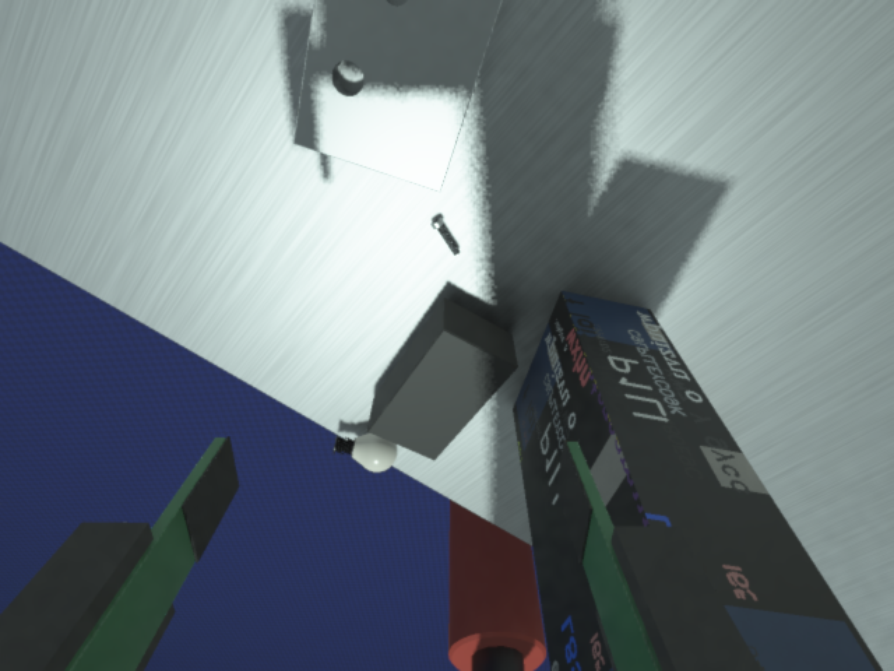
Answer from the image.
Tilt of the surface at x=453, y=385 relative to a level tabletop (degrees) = 0
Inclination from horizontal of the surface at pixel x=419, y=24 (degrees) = 0
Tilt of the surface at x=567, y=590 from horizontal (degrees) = 90
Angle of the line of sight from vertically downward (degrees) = 34
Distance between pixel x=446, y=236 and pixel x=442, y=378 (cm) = 7
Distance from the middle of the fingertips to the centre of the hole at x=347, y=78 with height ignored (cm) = 9
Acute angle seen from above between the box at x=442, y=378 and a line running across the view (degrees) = 58
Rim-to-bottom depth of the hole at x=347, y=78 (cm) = 1
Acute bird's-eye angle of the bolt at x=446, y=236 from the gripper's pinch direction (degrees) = 57
